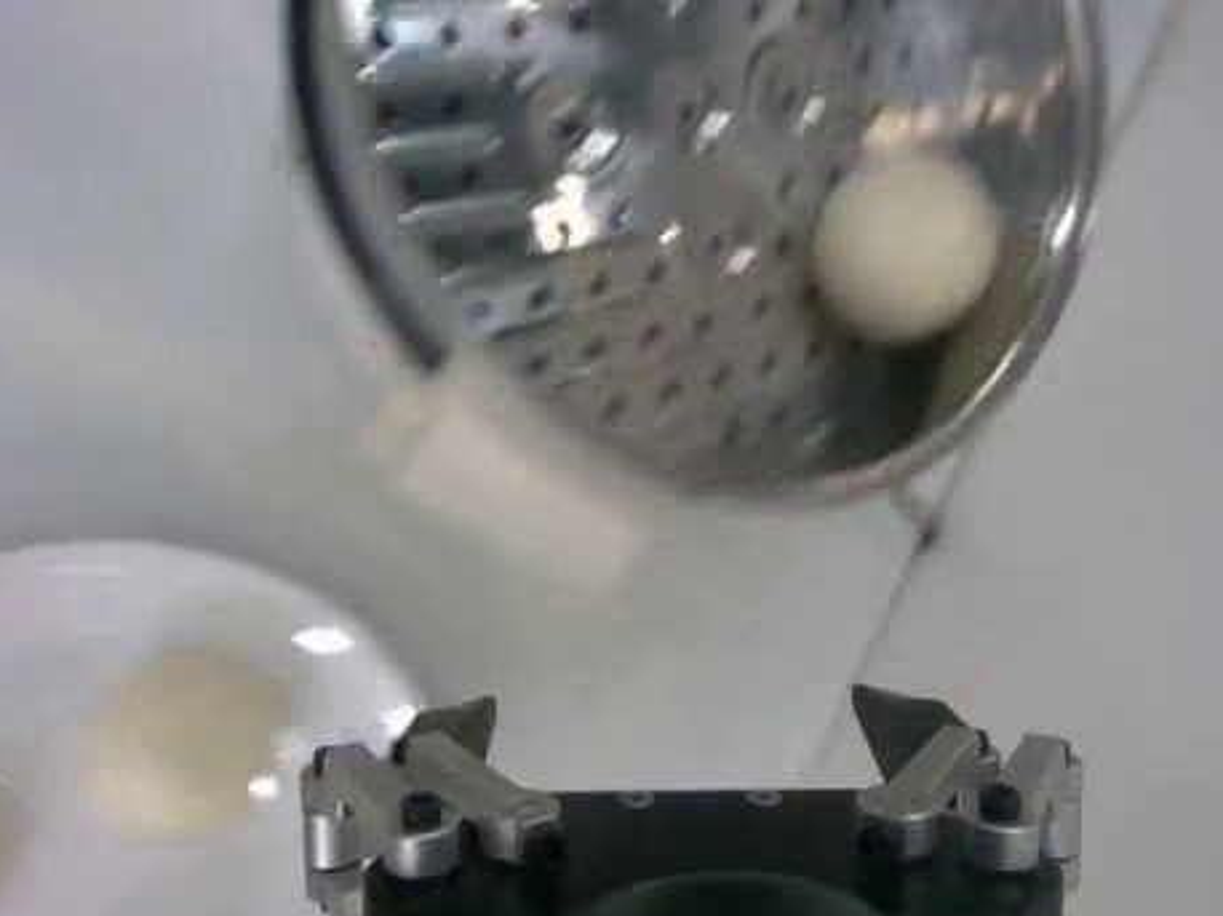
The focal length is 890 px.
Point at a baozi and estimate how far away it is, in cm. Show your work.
Pixel: (906, 247)
Edges: (835, 314), (974, 174)
Size in the image = √((974 - 835)² + (314 - 174)²) = 197 px
Actual size ≈ 8.1 cm
Distance from the camera = focal length × actual size / size in the image = 890 × 8.1 / 197 = 36.6 cm
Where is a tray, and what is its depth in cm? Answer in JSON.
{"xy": [660, 244], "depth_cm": 33.8}
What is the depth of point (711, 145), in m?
0.346
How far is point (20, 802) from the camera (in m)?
0.379
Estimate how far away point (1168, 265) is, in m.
0.591
